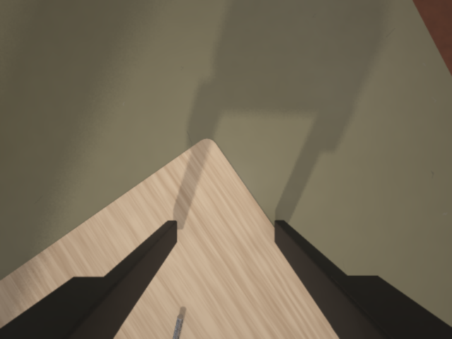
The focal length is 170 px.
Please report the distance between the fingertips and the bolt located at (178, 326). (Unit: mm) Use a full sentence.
From the end effector fingertips to the bolt located at (178, 326) it is 97 mm.
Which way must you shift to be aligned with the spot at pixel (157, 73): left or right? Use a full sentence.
In the photo, the spot at pixel (157, 73) is found to the left of the gripper.
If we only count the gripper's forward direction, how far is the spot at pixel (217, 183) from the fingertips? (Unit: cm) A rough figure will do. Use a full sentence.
Along the tool axis, the spot at pixel (217, 183) sits beyond the tool tip by 1 cm.
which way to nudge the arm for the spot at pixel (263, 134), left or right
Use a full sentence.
Horizontally, the spot at pixel (263, 134) is offset from the gripper to the right.
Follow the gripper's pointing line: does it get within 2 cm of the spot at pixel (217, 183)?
no
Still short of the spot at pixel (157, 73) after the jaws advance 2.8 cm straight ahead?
no
